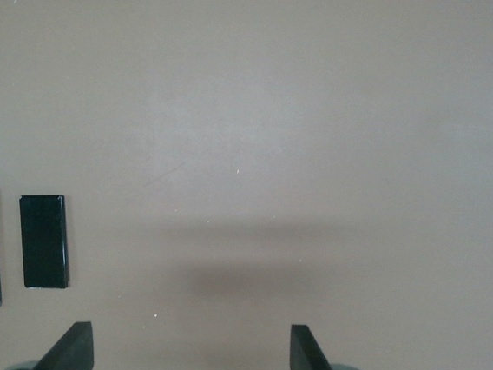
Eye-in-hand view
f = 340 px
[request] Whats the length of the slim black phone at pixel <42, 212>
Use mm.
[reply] I'd guess 153 millimetres.
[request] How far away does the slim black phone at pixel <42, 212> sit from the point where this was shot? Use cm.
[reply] Maybe 54.9 centimetres.
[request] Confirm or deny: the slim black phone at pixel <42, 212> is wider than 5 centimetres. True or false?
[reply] true
